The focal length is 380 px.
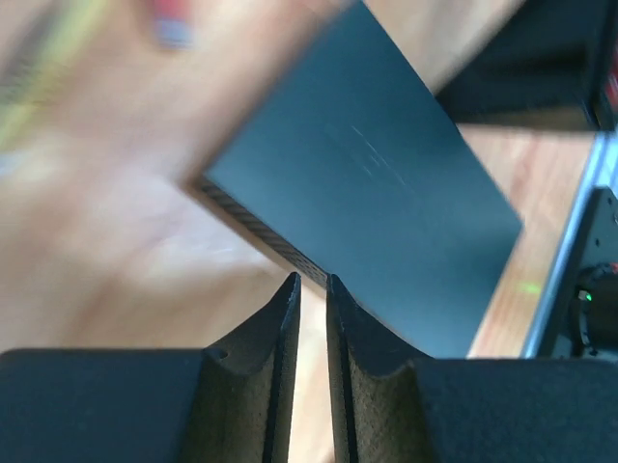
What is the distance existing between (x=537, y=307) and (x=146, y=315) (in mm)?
268

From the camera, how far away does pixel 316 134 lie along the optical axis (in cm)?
13.7

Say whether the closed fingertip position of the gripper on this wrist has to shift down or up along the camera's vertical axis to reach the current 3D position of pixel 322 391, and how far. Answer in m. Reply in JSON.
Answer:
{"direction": "down", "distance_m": 0.054}

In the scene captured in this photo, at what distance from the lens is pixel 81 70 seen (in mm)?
123

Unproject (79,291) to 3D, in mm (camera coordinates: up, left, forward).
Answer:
(-19, 79, 124)

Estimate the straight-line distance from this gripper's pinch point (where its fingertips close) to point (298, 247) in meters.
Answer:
0.022

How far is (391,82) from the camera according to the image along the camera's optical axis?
157mm

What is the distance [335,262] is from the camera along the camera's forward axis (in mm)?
144

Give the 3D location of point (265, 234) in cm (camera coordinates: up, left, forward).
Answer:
(0.0, 1.9, 14.5)

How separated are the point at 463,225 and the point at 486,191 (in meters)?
0.025

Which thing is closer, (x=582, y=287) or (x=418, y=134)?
(x=418, y=134)

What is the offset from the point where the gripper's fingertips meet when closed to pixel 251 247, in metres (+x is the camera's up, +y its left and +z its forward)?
(0.015, 0.025, 0.008)

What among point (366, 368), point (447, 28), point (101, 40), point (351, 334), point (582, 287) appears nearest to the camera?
point (366, 368)

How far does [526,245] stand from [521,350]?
0.249 ft

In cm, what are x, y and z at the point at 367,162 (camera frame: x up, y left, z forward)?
(2.8, -2.1, 14.9)

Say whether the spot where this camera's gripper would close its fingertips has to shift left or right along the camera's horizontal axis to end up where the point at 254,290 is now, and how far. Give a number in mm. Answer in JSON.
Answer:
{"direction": "left", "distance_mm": 24}

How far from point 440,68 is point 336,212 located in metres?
0.129

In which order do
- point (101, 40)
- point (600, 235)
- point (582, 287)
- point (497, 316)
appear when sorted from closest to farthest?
point (101, 40) → point (497, 316) → point (582, 287) → point (600, 235)

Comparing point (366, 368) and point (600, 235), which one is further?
point (600, 235)

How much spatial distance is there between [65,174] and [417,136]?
0.136 meters

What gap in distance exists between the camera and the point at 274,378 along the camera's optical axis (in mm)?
68

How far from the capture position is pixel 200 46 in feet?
0.468

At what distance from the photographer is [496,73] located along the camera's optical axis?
16.5 cm

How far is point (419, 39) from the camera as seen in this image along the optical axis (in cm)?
20.4

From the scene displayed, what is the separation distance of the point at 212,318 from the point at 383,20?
0.166 m

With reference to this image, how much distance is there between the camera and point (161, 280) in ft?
0.454
